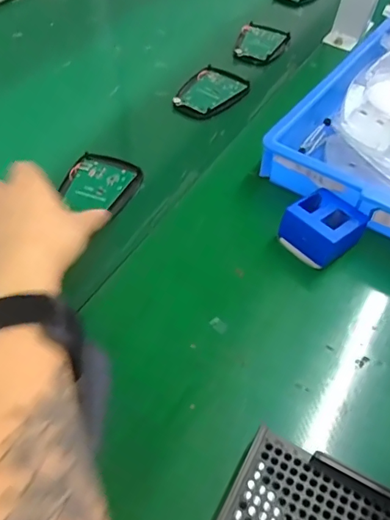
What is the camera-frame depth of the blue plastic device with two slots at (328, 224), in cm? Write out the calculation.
Edges: (288, 206), (349, 249)
Physical size parallel to the image plane ≈ 6.2 cm
Size in pixels = sqrt((349 - 288)^2 + (249 - 206)^2) = 75 px
Focal length ≈ 470 px
Distance from the camera = focal length * physical size / size in pixels = 470 * 6.2 / 75 = 38.9 cm
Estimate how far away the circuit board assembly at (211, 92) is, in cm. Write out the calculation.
Edges: (182, 113), (233, 73)
Physical size parallel to the image plane ≈ 7.4 cm
Size in pixels = sqrt((233 - 182)^2 + (113 - 73)^2) = 65 px
Distance from the camera = focal length * physical size / size in pixels = 470 * 7.4 / 65 = 53.5 cm
